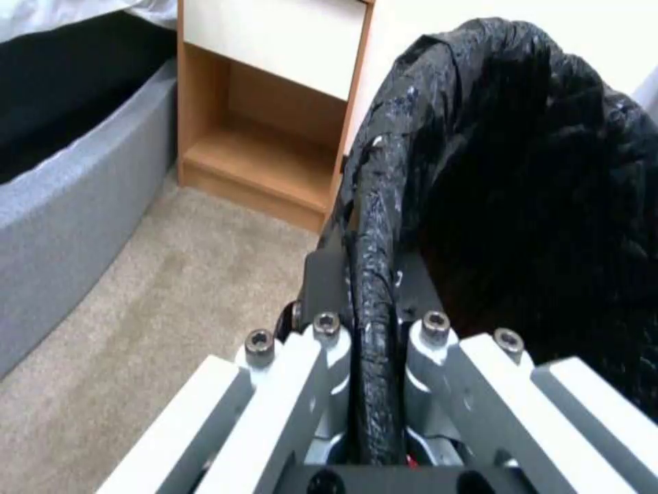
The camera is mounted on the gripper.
- the black plastic liner at pixel 534,172 distance to camera (metres): 0.19
- pixel 377,114 observed depth (metres): 0.12
- pixel 498,413 vs pixel 29,188 farther: pixel 29,188
